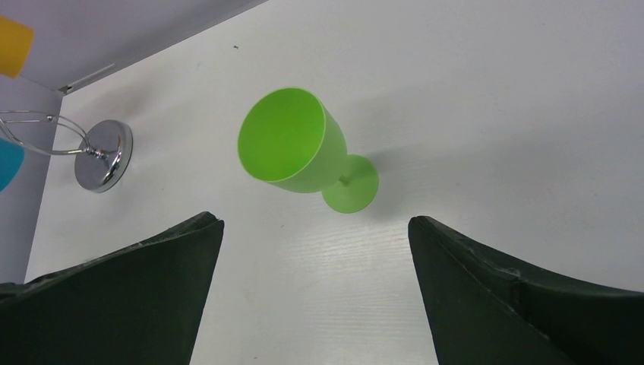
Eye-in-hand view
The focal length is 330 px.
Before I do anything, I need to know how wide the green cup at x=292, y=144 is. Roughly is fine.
Somewhere near 0.07 m.

